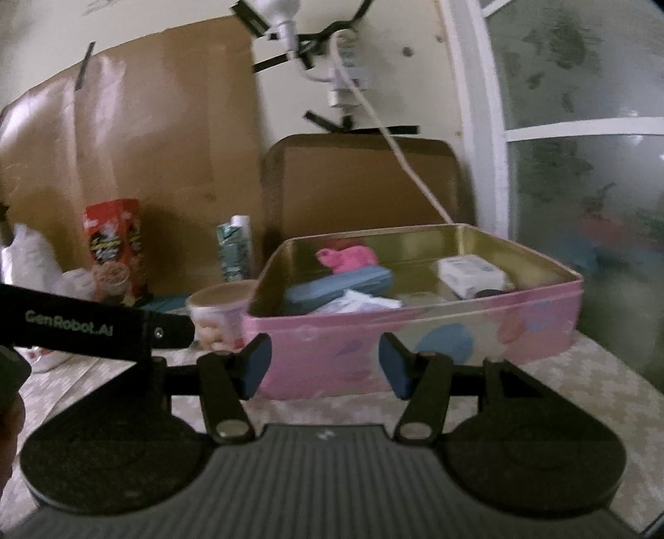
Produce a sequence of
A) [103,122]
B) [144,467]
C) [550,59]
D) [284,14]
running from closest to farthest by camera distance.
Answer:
[144,467] < [550,59] < [284,14] < [103,122]

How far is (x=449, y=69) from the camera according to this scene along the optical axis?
0.50 m

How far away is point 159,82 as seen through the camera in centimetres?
45.1

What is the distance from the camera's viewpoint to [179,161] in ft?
1.63

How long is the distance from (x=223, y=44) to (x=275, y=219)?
0.36 m

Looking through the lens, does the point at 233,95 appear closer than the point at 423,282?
No

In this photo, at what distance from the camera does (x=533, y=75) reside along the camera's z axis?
13.55 inches

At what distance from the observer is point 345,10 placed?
1.497 feet

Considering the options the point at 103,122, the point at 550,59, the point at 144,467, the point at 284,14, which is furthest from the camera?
the point at 103,122

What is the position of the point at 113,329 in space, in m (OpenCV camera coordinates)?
(-0.083, 0.024, 0.100)

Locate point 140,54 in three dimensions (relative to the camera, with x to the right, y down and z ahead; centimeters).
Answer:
(-36.9, -42.8, 42.9)

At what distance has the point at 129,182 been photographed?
1.635 ft

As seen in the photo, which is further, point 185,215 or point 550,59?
point 185,215

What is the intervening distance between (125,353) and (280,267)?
0.30 metres

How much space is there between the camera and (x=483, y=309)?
7.73 inches

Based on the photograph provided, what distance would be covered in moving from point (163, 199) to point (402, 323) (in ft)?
1.64

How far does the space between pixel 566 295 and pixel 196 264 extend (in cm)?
56.3

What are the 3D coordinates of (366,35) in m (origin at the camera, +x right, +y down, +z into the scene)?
(0.083, -0.455, 0.476)

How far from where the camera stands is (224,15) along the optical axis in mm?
434

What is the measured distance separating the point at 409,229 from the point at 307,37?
1.346ft

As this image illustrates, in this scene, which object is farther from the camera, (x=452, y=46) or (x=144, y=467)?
(x=452, y=46)

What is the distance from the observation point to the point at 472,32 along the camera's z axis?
17.13 inches

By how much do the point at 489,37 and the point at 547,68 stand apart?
6.90 inches
